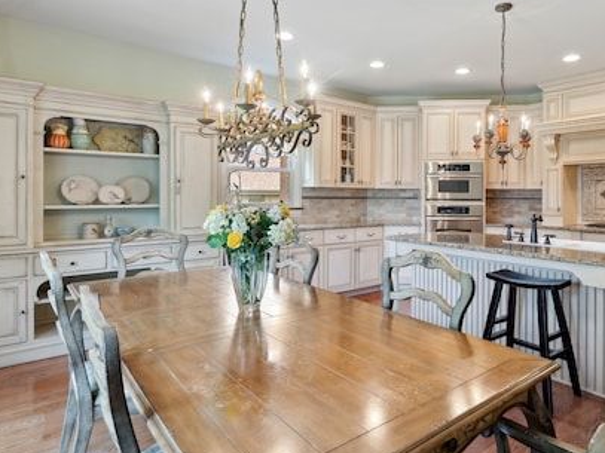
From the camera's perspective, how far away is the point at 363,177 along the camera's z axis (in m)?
5.66

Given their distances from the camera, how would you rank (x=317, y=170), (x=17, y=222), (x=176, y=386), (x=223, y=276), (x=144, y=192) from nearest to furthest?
(x=176, y=386) → (x=223, y=276) → (x=17, y=222) → (x=144, y=192) → (x=317, y=170)

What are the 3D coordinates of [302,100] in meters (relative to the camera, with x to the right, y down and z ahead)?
(0.01, -0.53, 1.81)

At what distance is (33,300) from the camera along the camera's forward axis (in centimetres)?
347

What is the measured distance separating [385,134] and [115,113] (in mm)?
3303

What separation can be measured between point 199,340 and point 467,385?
3.01 ft

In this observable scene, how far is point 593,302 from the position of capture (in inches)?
100

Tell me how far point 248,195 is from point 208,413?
13.3 feet

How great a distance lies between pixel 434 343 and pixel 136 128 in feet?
12.0

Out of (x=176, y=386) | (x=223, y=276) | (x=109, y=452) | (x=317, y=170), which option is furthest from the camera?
(x=317, y=170)

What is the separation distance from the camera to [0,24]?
3.57 metres

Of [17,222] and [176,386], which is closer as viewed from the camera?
[176,386]

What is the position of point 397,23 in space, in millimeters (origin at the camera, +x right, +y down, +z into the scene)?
(775, -1644, 3365)

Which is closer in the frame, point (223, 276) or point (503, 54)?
point (223, 276)

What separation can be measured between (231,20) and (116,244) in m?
1.91

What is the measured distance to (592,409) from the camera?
7.95ft

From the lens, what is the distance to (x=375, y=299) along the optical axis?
507 centimetres

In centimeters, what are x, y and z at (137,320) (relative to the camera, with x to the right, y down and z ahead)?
(-66, 38, 186)

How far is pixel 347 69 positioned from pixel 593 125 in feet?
8.88

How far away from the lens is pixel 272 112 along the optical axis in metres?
2.13

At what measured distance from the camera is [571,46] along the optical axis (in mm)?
3644

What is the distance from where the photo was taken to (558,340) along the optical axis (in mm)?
2792
